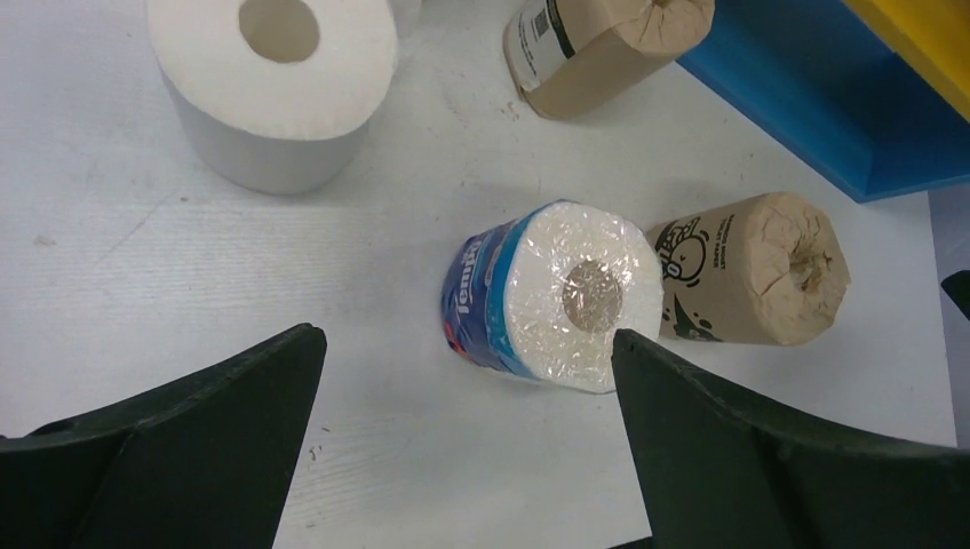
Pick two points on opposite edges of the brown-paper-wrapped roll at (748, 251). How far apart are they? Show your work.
Physical span ~ 9.8 cm
Endpoints: (741, 202), (761, 343)
Span in pixels = sqrt((761 - 741)**2 + (343 - 202)**2) = 142 px
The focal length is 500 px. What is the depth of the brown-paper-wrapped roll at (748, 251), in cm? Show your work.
Distance from the camera = focal length * physical span / span in pixels = 500 * 9.8 / 142 = 34.5 cm
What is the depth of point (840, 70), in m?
0.543
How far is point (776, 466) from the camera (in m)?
0.066
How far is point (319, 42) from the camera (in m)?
0.235
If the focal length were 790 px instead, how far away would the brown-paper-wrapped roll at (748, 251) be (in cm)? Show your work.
Distance from the camera = focal length * physical span / span in pixels = 790 * 9.8 / 142 = 54.5 cm
